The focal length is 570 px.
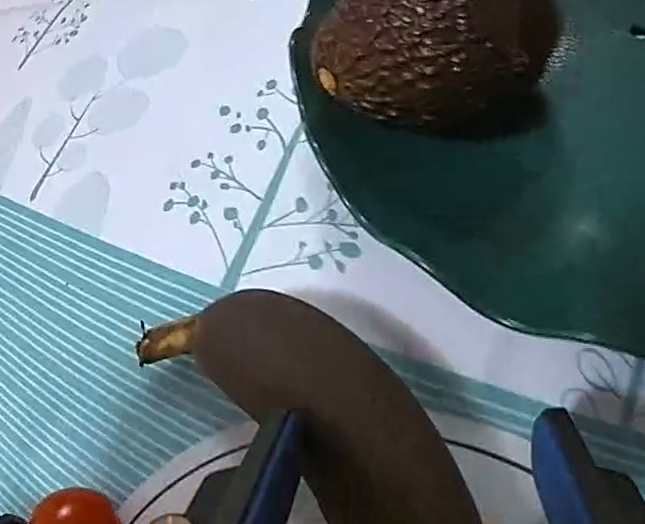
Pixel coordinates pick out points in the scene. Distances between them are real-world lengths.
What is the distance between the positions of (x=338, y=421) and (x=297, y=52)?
119 mm

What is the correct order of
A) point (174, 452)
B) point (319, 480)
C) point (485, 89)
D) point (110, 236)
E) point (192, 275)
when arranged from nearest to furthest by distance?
point (319, 480) → point (485, 89) → point (174, 452) → point (192, 275) → point (110, 236)

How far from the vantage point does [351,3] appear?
0.485 ft

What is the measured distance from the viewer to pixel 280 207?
190 millimetres

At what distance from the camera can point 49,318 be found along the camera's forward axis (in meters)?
0.206

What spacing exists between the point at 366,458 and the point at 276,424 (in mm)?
21

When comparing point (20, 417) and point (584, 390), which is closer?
point (584, 390)

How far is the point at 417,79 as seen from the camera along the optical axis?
14.1 cm

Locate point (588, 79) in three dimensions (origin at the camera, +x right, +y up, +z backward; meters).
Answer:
(0.087, 0.063, -0.166)

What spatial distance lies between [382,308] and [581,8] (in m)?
0.135

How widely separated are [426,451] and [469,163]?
0.092 meters

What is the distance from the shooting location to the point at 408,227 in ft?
0.479

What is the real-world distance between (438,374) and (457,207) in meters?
0.048

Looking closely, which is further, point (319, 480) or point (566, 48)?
point (566, 48)

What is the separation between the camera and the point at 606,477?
0.280 ft

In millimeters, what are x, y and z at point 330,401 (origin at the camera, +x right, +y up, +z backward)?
(1, -31, -123)

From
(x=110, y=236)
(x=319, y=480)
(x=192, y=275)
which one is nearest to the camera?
(x=319, y=480)

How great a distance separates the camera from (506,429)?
13.7 centimetres

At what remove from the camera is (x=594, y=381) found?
135 mm

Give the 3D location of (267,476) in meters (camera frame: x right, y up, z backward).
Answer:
(-0.011, -0.039, -0.096)

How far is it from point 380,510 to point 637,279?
90 mm

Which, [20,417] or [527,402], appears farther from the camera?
[20,417]

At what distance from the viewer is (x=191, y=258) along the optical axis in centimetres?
19.4
